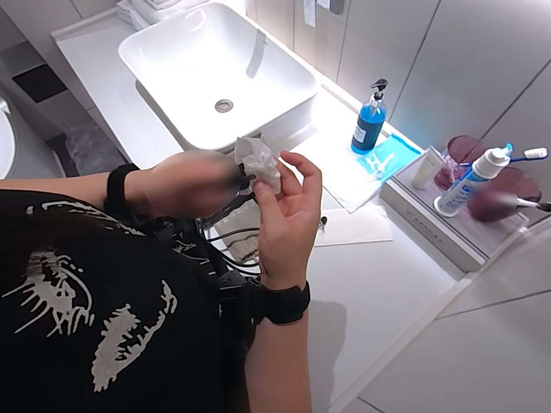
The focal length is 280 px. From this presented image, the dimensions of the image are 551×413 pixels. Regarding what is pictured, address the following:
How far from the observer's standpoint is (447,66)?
0.564m

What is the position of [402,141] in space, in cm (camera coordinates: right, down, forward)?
(32.7, -16.8, 73.2)

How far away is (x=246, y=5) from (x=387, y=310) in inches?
42.50

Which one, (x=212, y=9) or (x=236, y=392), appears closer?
(x=236, y=392)

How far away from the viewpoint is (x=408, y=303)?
57.5 centimetres

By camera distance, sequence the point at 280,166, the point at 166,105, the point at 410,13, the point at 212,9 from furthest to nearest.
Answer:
the point at 166,105 > the point at 212,9 > the point at 410,13 > the point at 280,166

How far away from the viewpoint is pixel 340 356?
1.775 ft

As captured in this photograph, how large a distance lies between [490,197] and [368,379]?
1.347 ft

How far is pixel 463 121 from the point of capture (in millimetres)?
616

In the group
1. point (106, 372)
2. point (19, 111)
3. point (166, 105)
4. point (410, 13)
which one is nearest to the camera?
point (106, 372)

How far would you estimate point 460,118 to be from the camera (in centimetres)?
61.6

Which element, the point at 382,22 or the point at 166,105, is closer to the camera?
the point at 382,22

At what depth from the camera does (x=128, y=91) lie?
4.061 ft

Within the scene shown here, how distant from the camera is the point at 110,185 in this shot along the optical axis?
0.327 meters

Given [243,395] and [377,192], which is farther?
[377,192]

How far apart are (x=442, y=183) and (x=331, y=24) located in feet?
1.626

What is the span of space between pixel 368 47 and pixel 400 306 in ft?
2.061

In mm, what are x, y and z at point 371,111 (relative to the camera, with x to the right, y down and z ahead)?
(223, -221, 657)

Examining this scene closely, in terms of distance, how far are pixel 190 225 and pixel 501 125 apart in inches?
23.67

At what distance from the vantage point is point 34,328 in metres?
0.305

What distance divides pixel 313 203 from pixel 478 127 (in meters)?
0.517

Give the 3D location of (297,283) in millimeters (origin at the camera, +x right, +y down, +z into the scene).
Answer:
(22, 79, 293)

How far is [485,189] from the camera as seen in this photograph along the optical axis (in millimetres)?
557
